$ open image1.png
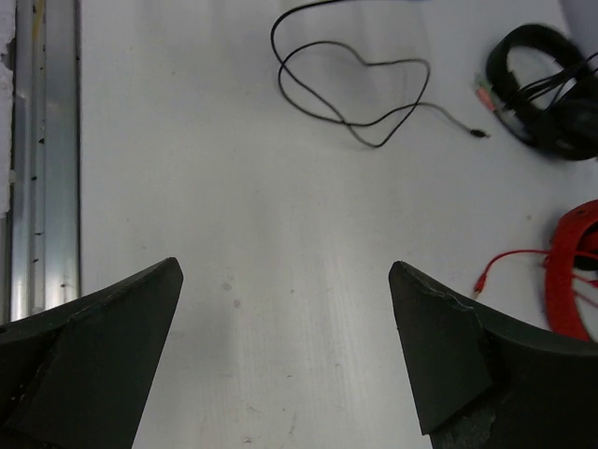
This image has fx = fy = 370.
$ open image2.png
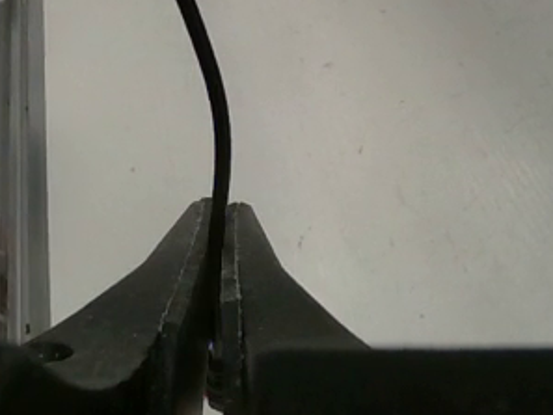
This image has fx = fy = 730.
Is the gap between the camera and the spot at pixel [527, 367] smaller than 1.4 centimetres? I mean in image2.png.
no
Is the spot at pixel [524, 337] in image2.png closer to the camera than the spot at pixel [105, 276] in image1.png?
no
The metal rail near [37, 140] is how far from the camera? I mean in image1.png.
~26.2 centimetres
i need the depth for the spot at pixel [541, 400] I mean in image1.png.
~6.1 centimetres
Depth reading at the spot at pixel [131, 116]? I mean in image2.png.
~47.6 centimetres
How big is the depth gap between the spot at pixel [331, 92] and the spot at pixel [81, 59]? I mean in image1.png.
~8.9 centimetres
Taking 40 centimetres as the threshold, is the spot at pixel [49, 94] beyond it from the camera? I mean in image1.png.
no
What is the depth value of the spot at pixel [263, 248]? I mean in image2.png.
~11.8 centimetres
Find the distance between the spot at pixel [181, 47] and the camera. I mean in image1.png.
~32.3 centimetres
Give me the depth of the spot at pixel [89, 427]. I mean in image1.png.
~8.7 centimetres
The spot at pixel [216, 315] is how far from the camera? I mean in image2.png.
~9.7 centimetres
